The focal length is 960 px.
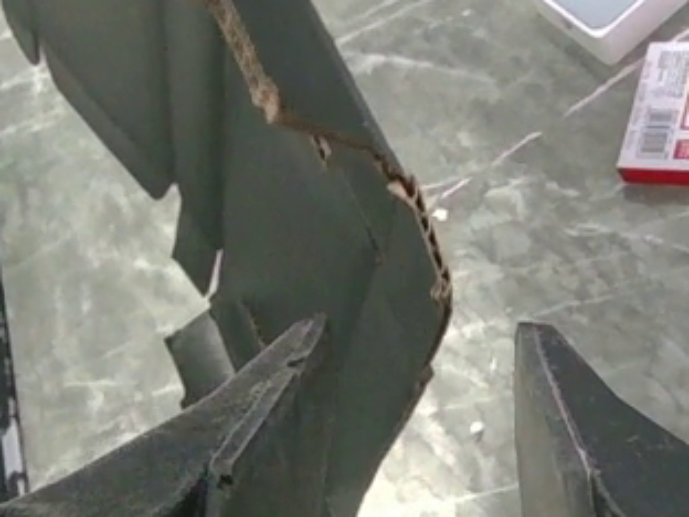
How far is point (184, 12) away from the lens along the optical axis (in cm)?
23.0

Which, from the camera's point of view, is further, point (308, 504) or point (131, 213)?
point (131, 213)

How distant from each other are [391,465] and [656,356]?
122 mm

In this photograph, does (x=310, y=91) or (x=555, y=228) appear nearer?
(x=310, y=91)

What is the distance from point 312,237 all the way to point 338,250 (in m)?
0.016

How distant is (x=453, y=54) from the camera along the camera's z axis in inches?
20.13

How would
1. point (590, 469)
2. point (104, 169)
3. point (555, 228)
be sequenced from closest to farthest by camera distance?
point (590, 469), point (555, 228), point (104, 169)

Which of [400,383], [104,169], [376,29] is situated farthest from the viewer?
[104,169]

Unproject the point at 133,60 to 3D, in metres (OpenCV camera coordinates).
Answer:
(-0.059, -0.056, 0.278)

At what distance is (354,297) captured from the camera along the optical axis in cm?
19.1

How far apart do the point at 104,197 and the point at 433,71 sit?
8.67 inches

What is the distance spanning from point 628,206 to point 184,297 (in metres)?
0.242

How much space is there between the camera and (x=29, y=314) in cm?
58.2

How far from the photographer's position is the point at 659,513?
72 mm

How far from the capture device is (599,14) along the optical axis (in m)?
0.444

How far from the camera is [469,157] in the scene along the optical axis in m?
0.472

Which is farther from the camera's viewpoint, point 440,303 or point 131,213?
point 131,213

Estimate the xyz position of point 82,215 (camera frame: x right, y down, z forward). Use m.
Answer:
(-0.156, -0.027, 0.603)

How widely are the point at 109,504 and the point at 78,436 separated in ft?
1.494

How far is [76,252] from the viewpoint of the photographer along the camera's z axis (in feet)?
1.933

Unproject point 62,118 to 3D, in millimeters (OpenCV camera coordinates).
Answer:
(-186, -95, 666)

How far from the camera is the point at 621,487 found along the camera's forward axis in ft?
0.259
